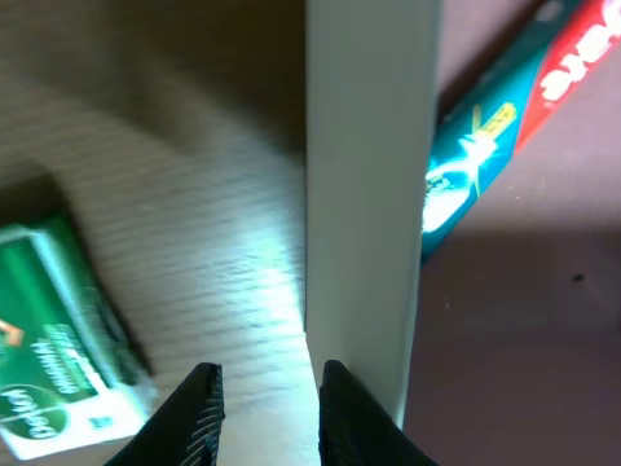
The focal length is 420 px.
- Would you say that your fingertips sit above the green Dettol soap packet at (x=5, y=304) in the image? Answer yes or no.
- No.
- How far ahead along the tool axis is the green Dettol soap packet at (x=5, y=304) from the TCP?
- Approximately 3.5 centimeters.
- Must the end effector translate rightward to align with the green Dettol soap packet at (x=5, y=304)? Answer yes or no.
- no
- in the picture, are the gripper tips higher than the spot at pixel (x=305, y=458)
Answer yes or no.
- Yes.
